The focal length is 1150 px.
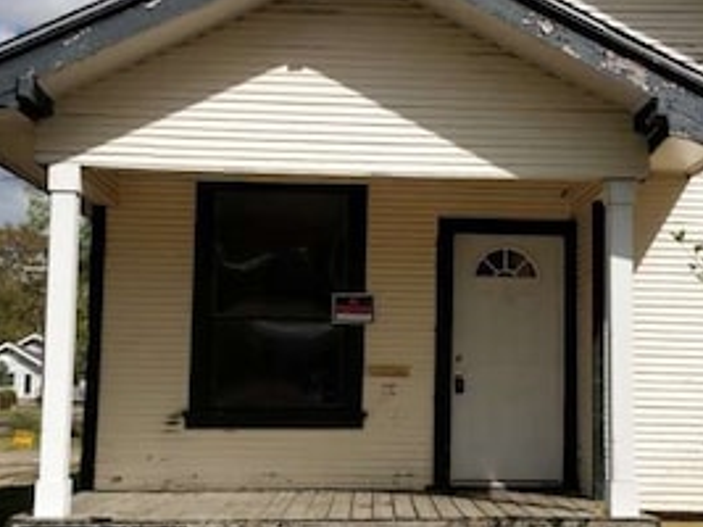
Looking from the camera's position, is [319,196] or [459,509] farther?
[319,196]

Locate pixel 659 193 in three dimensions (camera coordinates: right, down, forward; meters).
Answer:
(2.51, -0.57, 9.17)

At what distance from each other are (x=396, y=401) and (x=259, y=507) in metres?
1.78

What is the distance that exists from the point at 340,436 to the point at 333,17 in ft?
11.3

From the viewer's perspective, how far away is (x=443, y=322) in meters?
9.56

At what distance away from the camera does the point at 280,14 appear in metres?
7.99

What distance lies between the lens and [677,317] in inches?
359

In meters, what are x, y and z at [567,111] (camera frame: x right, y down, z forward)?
(1.51, -1.06, 7.93)

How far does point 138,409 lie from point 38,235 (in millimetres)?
64013

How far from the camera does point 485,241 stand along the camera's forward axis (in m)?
9.69

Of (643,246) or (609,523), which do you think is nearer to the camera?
(609,523)

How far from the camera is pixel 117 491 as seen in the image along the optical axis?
9.24 meters

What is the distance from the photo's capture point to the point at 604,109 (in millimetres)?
7935

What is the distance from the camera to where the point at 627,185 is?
7.92 meters

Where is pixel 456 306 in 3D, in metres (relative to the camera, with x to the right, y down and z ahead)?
(0.89, 0.37, 9.61)

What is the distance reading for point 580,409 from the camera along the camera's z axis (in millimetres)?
9353

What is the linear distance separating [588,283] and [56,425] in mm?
4295

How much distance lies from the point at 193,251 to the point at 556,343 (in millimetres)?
3123

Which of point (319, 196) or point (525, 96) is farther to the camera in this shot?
point (319, 196)

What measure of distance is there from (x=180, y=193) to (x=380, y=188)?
165 cm

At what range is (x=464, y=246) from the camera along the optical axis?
9.68 metres
